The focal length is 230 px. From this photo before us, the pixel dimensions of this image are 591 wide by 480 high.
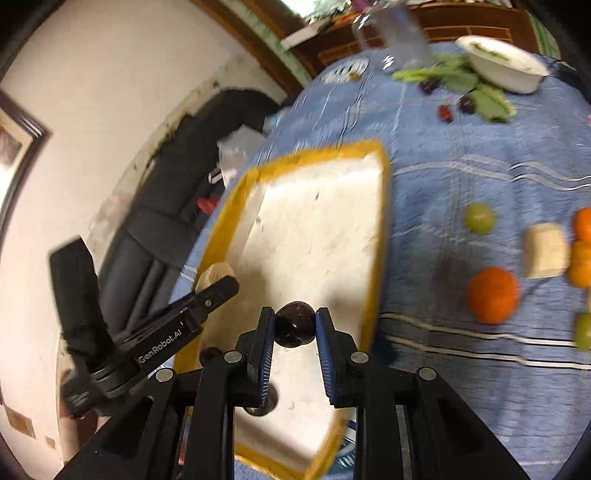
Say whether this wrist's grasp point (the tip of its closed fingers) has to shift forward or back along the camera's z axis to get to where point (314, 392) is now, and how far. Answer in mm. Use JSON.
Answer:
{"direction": "forward", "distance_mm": 24}

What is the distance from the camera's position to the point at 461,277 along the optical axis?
0.128 metres

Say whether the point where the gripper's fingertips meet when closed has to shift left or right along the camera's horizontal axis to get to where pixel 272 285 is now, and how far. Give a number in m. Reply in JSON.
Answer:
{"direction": "left", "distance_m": 0.022}

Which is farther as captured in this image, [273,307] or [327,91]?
[327,91]

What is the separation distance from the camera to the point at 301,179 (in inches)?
10.49

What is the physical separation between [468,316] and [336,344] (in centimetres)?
10.2

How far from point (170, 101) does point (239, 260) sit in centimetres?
127.1

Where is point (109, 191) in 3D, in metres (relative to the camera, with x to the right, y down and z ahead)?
(-0.936, -0.324, 0.851)

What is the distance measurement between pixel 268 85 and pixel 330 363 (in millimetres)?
1741

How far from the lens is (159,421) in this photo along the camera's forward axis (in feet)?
0.145

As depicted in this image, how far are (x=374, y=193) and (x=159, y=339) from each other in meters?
0.214

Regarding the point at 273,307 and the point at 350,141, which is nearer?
the point at 273,307

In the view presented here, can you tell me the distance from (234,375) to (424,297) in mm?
130

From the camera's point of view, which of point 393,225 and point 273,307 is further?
point 273,307

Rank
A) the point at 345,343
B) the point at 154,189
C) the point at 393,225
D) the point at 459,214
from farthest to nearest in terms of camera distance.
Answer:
the point at 154,189
the point at 393,225
the point at 459,214
the point at 345,343

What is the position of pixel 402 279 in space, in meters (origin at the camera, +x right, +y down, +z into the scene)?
(0.080, 0.018, 0.150)

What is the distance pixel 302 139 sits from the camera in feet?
1.088

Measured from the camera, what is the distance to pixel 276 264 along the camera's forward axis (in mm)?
244

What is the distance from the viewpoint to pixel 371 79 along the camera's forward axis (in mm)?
321

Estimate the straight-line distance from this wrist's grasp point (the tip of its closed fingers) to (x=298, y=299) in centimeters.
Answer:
7.7

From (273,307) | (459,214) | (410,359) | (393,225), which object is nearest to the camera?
(410,359)

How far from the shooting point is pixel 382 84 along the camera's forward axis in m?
0.294

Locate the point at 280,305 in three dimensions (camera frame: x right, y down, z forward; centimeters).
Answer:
(-1.1, 4.9, 21.5)

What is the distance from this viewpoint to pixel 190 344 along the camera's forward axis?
0.225 meters

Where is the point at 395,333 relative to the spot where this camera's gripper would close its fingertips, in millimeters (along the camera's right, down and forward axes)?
(67, 15, 3)

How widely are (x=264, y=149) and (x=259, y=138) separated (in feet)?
1.269

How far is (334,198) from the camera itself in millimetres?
235
